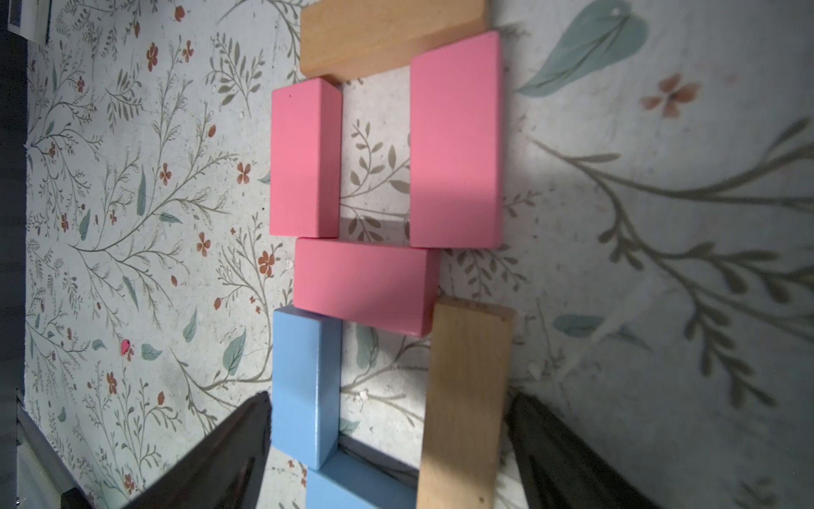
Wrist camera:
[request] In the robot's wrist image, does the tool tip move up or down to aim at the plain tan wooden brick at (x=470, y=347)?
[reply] up
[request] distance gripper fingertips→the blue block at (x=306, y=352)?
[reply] around 0.047 metres
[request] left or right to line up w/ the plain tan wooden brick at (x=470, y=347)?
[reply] right
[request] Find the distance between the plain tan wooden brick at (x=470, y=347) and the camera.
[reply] around 0.090 metres
